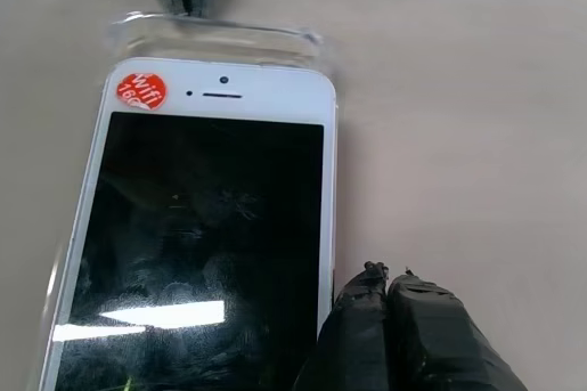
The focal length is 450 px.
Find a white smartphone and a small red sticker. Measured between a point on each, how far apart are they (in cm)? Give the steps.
White smartphone: at (194, 302), depth ≈ 9.3 cm
Small red sticker: at (138, 90), depth ≈ 10.5 cm
Offset in the image plane ≈ 5.2 cm
Depth offset = 10.5 − 9.3 = 1.2 cm
Distance = √(offset in the image plane² + depth offset²) = √(5.2² + 1.2²) = 5.3 cm
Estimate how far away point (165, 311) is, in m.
0.092
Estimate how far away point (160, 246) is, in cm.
9.6
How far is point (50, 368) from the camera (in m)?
0.085
